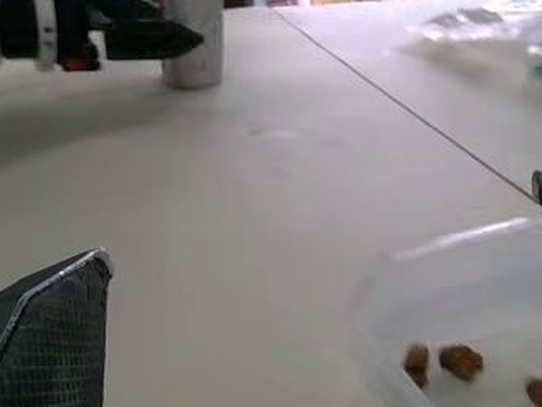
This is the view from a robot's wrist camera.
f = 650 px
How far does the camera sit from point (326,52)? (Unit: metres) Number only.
0.623
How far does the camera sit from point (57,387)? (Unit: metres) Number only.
0.077
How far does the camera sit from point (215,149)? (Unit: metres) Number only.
0.427
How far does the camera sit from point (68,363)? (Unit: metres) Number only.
0.081
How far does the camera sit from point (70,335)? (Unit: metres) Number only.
0.084
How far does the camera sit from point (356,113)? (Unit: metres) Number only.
0.496
